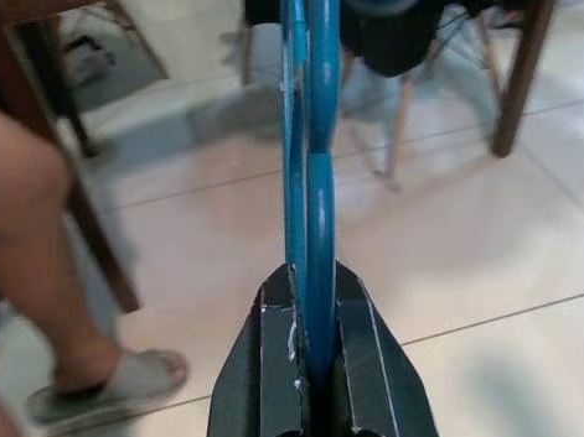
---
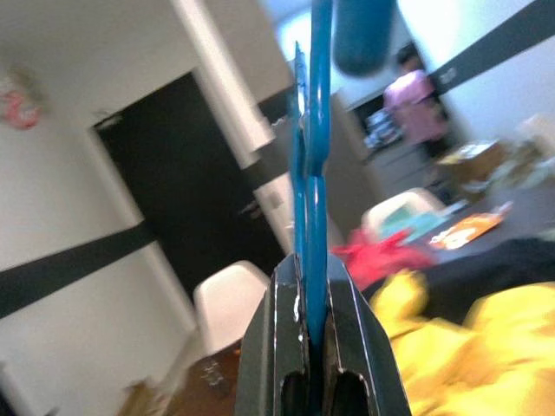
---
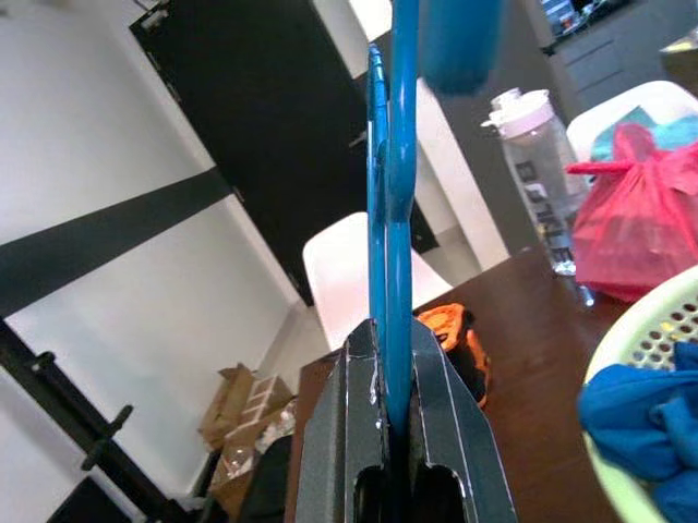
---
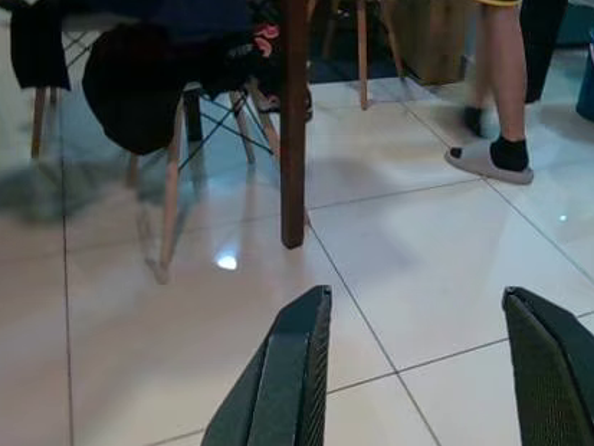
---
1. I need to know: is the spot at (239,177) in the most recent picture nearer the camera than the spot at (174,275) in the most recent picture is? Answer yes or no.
no
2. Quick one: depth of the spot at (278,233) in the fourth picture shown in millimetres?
The spot at (278,233) in the fourth picture shown lies at roughly 1305 mm from the camera.
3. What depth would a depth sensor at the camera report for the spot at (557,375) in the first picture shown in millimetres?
The z-distance from the camera to the spot at (557,375) in the first picture shown is 815 mm.
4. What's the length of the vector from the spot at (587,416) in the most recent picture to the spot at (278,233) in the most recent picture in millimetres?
The spot at (587,416) in the most recent picture and the spot at (278,233) in the most recent picture sit about 1238 mm from each other.
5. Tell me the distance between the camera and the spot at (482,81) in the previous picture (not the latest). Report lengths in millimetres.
The z-distance from the camera to the spot at (482,81) in the previous picture (not the latest) is 96 mm.
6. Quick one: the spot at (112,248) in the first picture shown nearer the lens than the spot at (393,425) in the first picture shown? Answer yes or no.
no
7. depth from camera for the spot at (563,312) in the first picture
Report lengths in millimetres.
The spot at (563,312) in the first picture is at a depth of 888 mm.
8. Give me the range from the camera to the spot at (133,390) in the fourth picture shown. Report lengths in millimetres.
In camera coordinates, the spot at (133,390) in the fourth picture shown has a depth of 966 mm.
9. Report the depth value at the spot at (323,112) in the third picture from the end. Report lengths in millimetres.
The z-distance from the camera to the spot at (323,112) in the third picture from the end is 74 mm.
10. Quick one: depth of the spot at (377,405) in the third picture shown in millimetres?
The distance from the camera to the spot at (377,405) in the third picture shown comes out to 73 mm.
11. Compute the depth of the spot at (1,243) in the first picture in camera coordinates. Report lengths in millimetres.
The spot at (1,243) in the first picture is at a depth of 531 mm.
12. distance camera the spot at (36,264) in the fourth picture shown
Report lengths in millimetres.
The camera is separated from the spot at (36,264) in the fourth picture shown by 1206 mm.
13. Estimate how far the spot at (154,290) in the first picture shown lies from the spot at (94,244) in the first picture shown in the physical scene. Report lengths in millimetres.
From the spot at (94,244) in the first picture shown to the spot at (154,290) in the first picture shown it is 209 mm.
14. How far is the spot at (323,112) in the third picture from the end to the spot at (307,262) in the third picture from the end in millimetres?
The segment joining the spot at (323,112) in the third picture from the end and the spot at (307,262) in the third picture from the end has a length of 33 mm.
